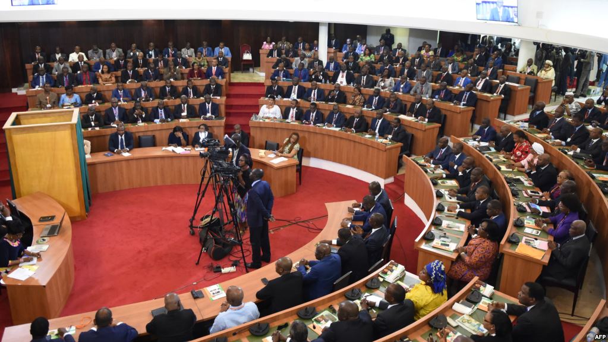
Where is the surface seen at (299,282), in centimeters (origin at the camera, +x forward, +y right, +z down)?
(628, -5, 137)

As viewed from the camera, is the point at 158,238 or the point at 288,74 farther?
the point at 288,74

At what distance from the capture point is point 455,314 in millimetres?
5758

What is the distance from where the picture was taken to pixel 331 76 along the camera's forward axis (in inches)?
655

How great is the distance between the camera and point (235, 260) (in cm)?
885

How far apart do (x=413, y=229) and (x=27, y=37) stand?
610 inches

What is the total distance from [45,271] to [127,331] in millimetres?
2390

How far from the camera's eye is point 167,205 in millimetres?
11234

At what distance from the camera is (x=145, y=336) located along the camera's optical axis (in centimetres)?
579

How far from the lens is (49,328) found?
5.57m

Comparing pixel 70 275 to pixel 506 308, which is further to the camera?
pixel 70 275

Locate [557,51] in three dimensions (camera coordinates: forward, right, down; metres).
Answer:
(16.56, 8.22, -3.87)

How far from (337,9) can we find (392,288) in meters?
14.7

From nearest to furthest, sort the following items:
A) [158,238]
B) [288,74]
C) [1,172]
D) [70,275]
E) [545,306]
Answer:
1. [545,306]
2. [70,275]
3. [158,238]
4. [1,172]
5. [288,74]

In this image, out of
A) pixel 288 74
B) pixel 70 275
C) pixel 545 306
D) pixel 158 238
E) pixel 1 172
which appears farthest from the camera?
pixel 288 74

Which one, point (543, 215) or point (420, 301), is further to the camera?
point (543, 215)

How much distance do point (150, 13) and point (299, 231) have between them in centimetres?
1082

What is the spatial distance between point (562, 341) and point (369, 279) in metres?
2.23

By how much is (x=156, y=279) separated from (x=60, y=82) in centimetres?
947

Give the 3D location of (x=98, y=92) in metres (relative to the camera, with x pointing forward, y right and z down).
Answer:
(14.23, -5.72, -2.18)

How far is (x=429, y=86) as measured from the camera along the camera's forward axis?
14656mm

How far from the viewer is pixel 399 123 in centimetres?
1267

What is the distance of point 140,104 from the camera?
13.6 metres
